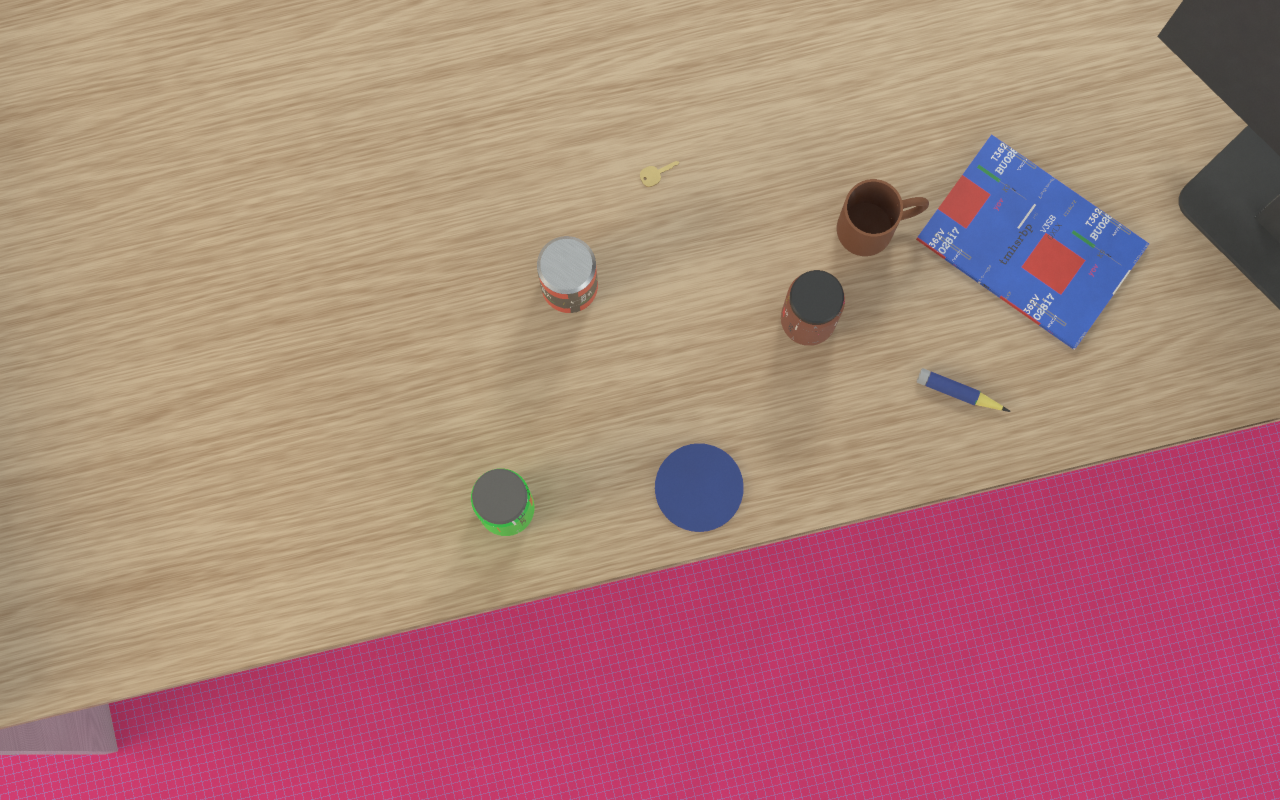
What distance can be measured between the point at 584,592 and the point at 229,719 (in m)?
0.57

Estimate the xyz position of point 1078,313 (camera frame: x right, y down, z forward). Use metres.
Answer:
(0.508, -0.100, 2.693)

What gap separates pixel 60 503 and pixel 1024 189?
117.4 cm

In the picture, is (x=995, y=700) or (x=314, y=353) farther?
(x=995, y=700)

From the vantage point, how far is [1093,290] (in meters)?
2.70

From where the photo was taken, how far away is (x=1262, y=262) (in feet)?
8.86

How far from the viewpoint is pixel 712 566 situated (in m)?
3.55

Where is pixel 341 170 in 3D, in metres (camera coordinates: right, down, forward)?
(-0.351, -0.270, 2.730)

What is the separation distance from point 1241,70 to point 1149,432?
0.43 meters

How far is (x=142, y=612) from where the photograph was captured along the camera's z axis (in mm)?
2652

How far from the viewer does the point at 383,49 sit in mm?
2752

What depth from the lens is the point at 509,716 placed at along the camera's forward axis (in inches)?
138.51

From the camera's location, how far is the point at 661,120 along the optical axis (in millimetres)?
2738

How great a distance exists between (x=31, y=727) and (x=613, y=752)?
0.90m

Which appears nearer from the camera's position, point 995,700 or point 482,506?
point 482,506

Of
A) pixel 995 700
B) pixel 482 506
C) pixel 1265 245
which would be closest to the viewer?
pixel 482 506

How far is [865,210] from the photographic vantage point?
8.915ft
